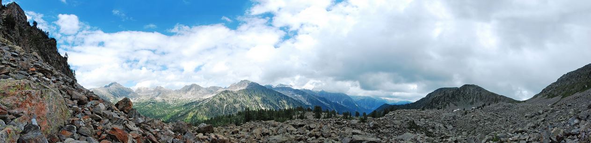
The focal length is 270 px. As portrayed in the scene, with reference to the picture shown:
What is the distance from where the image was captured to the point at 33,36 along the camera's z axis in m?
77.0

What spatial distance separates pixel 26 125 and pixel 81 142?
6.43 feet

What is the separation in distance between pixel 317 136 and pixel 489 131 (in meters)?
26.1

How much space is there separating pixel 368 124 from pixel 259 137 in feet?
58.6

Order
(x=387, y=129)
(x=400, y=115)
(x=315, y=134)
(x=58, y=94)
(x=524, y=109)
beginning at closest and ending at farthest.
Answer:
(x=58, y=94)
(x=315, y=134)
(x=387, y=129)
(x=400, y=115)
(x=524, y=109)

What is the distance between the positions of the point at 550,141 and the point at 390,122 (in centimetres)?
2767

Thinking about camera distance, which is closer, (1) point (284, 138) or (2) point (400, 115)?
(1) point (284, 138)

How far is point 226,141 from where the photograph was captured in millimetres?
25188

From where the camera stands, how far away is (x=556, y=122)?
2683 cm

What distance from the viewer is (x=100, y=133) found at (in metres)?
14.0

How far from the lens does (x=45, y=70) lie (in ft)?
66.6

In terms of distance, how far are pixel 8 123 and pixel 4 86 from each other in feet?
11.2

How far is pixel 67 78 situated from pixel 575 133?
122 feet

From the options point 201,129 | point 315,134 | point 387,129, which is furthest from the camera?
point 387,129

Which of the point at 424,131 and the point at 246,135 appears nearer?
the point at 246,135

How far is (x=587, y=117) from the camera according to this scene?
19734 mm

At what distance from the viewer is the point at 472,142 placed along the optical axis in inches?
1049

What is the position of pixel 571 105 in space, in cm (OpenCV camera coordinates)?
(4217, 522, 4062)

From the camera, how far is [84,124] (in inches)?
543

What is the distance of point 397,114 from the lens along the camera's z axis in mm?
56844

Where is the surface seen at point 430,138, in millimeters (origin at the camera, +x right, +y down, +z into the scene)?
(15698, 7740, 30984)

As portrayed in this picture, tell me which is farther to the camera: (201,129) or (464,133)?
(464,133)

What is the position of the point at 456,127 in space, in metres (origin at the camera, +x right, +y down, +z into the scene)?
(28.53, 9.84, 47.00)
